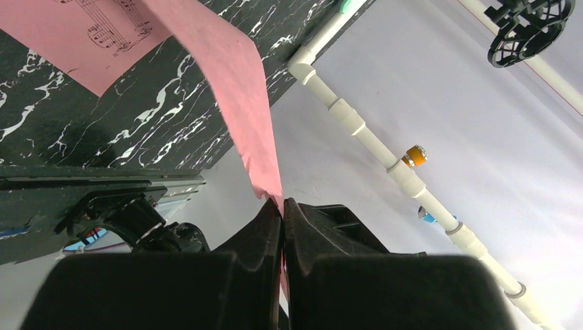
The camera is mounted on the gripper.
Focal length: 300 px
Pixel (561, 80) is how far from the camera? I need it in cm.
61.8
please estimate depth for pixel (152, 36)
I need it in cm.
23.8
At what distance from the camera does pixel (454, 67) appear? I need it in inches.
27.2
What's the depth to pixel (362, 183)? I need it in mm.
693
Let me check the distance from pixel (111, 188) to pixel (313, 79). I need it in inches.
14.1
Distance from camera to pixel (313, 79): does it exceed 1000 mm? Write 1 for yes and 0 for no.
0
